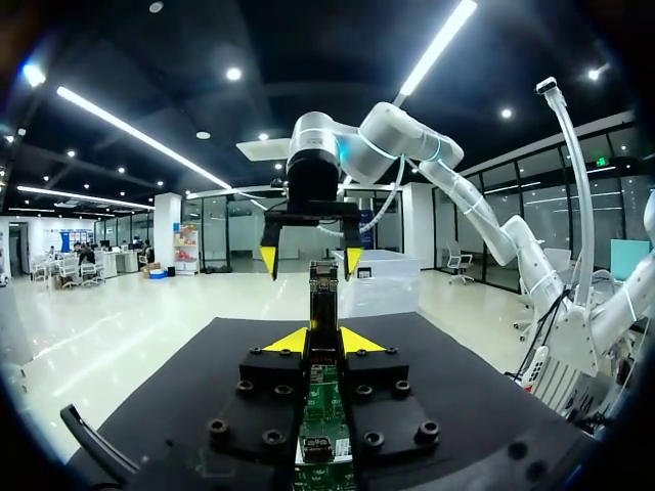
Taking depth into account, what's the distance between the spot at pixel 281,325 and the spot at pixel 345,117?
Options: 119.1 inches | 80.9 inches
119.1 inches
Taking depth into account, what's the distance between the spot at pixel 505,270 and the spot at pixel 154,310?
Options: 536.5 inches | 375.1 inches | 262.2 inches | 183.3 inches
262.2 inches
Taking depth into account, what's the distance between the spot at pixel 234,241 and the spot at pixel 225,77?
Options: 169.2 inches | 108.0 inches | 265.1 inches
169.2 inches
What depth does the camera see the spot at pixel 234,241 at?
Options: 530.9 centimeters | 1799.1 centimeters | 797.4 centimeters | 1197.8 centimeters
530.9 centimeters
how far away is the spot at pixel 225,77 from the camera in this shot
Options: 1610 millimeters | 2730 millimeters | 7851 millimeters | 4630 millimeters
1610 millimeters
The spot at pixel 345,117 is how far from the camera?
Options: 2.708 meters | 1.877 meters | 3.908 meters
2.708 meters
